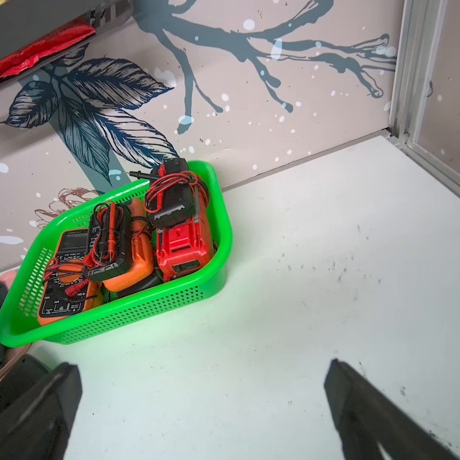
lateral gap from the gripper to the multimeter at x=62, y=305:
206 millimeters left
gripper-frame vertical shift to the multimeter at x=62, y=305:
178 millimeters down
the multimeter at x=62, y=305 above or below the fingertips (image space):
above
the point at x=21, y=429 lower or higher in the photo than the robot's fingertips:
lower
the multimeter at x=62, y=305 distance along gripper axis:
229 millimeters
